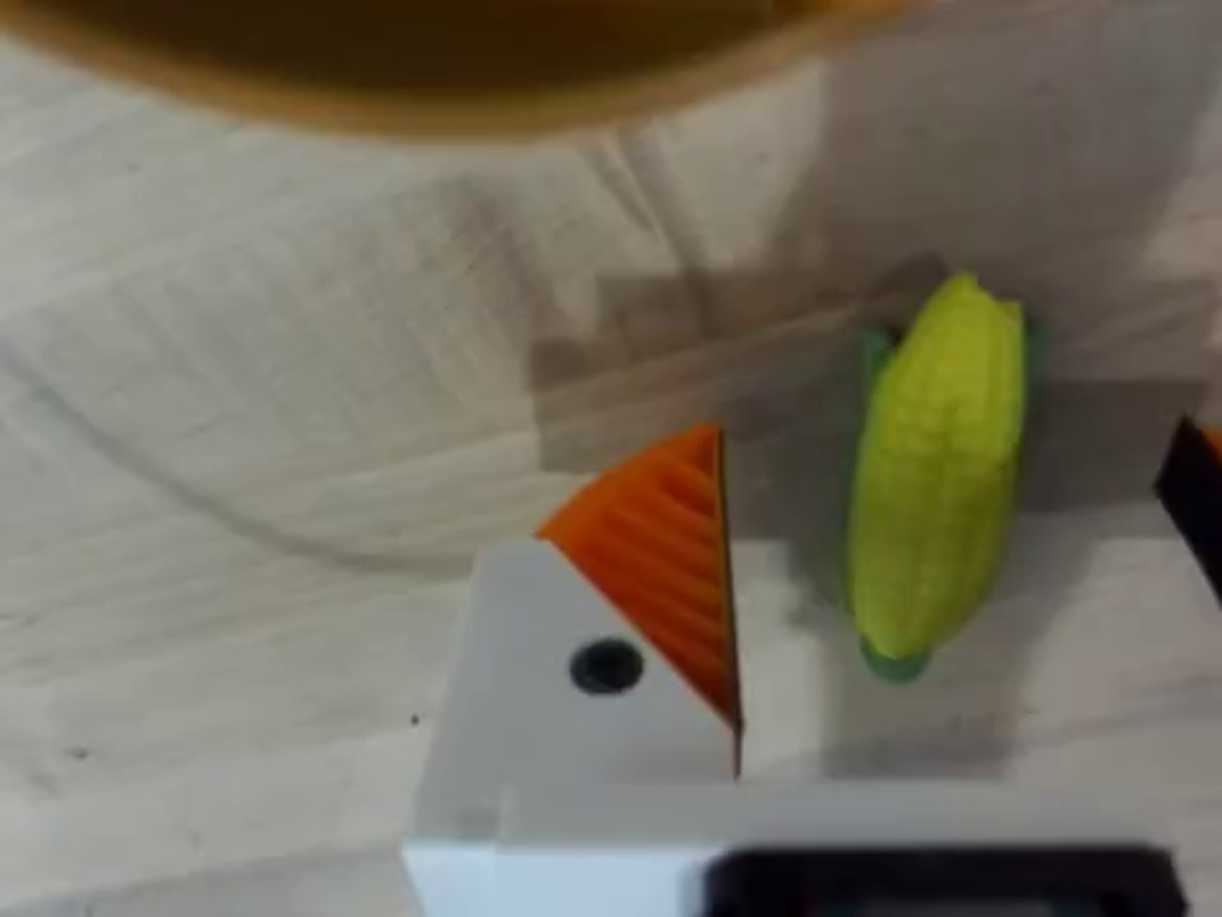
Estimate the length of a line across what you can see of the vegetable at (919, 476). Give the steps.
True size ≈ 3.0 cm
Edge pixels: (854, 468), (1015, 488)
Size in pixels = sqrt((1015 - 854)^2 + (488 - 468)^2) = 162 px
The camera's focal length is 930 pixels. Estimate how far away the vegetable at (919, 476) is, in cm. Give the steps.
Distance = focal length * true size / size in pixels = 930 * 3.0 / 162 = 17.2 cm
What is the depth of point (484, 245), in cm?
18.0
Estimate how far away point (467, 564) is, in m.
0.217
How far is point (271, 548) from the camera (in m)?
0.214
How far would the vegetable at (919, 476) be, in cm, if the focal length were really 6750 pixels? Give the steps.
Distance = focal length * true size / size in pixels = 6750 * 3.0 / 162 = 125.0 cm
